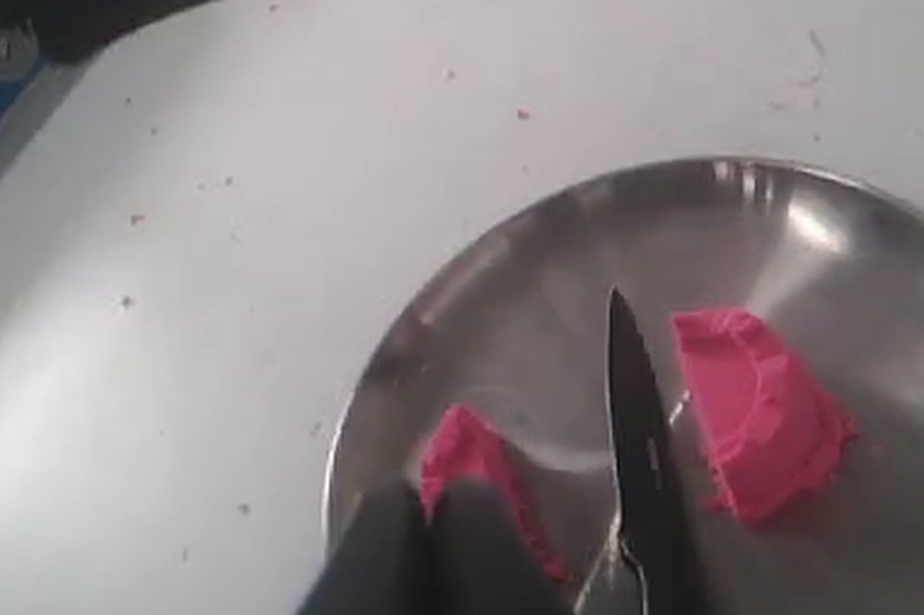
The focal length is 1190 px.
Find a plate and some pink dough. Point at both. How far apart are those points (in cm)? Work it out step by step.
Plate: at (855, 604), depth ≈ 37.9 cm
Pink dough: at (775, 429), depth ≈ 40.5 cm
Gap across the image ≈ 5.4 cm
Depth gap = 40.5 − 37.9 = 2.6 cm
Straight-line distance = √(gap across the image² + depth gap²) = √(5.4² + 2.6²) = 6.0 cm
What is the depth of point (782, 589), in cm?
39.2
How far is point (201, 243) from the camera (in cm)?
63.8
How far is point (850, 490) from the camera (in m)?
0.40
